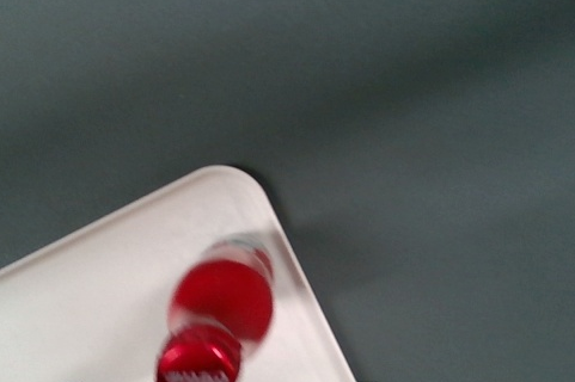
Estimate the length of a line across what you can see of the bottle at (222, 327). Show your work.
Physical span ~ 4.7 cm
Endpoints: (168, 315), (264, 337)
Span in pixels = sqrt((264 - 168)**2 + (337 - 315)**2) = 98 px
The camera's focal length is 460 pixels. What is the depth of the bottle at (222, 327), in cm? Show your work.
Depth = focal length * physical span / span in pixels = 460 * 4.7 / 98 = 22.1 cm
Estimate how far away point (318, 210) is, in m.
0.321
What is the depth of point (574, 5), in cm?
30.5
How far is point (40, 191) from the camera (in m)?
0.322
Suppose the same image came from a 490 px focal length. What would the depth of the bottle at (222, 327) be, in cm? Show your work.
Depth = focal length * physical span / span in pixels = 490 * 4.7 / 98 = 23.5 cm
